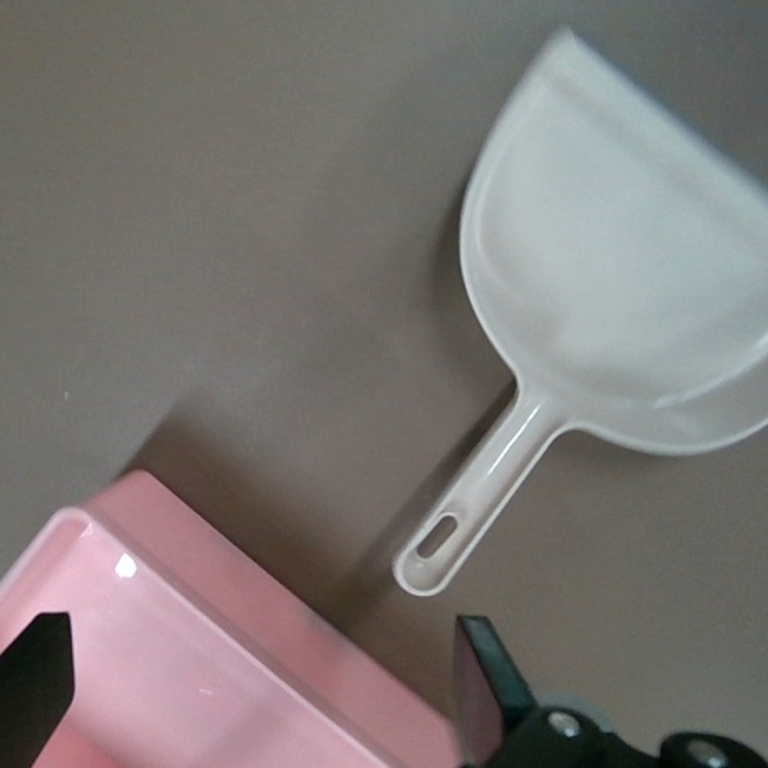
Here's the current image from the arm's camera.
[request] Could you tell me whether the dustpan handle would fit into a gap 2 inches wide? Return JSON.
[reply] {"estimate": true}
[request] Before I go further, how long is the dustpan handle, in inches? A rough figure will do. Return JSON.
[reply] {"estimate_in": 5}
